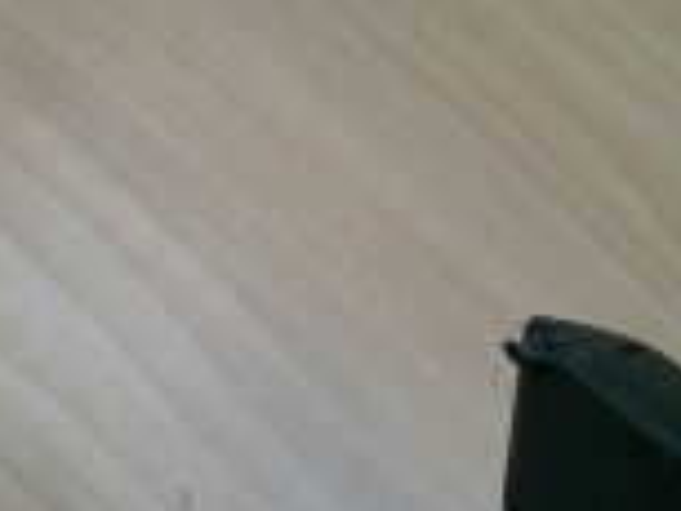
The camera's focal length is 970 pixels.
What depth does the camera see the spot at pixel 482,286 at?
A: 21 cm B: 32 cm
A

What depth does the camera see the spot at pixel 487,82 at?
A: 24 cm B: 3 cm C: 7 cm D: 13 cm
A

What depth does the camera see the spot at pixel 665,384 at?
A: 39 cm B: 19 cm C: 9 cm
C

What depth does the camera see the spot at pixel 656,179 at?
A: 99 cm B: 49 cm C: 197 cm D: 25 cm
D

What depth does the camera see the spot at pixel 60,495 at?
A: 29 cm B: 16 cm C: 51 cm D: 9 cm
B

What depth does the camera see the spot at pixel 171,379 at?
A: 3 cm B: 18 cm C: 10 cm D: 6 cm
B

